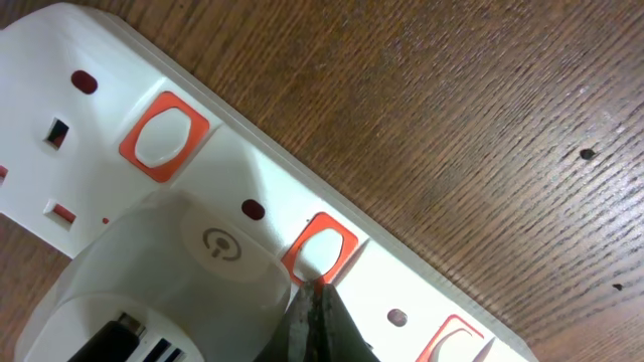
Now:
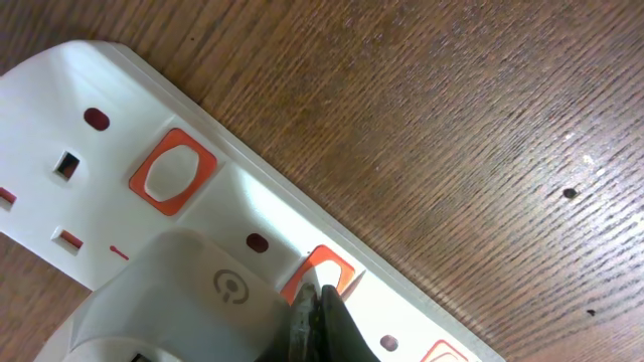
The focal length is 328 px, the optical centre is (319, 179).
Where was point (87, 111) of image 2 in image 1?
[74, 73]
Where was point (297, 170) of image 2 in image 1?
[294, 140]
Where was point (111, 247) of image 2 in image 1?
[103, 220]
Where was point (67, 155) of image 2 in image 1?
[57, 122]
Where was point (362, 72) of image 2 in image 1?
[357, 32]
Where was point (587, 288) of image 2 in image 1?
[611, 259]
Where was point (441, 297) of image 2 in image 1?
[452, 274]
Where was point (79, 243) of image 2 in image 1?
[72, 217]
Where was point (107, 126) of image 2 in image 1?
[95, 89]
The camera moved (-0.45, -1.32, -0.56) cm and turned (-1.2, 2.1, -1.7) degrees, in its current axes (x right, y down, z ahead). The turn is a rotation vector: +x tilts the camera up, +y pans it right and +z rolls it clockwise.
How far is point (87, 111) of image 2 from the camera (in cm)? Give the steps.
In image 1: (74, 73)
Lens distortion: small
Without the rotation = (74, 73) rotated by (1.2, -2.1, 1.7) degrees = (56, 54)
Parallax in y = 54 - 111 = -57 px
Pixels from centre = 54 - 179 = -125 px
Depth = (focal length * move down - pixels from centre * move ahead) / parallax = (328 * (-1.32) - (-125) * (-0.56)) / (-57) = (-432.96 - 70) / (-57) = -502.96 / (-57) = 8.8 cm
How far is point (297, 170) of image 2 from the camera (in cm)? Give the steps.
In image 1: (294, 140)
Lens distortion: small
Without the rotation = (294, 140) rotated by (1.2, -2.1, 1.7) degrees = (283, 132)
Parallax in y = 132 - 170 = -38 px
Pixels from centre = 132 - 179 = -47 px
Depth = (focal length * move down - pixels from centre * move ahead) / parallax = (328 * (-1.32) - (-47) * (-0.56)) / (-38) = (-432.96 - 26.32) / (-38) = -459.28 / (-38) = 12.1 cm
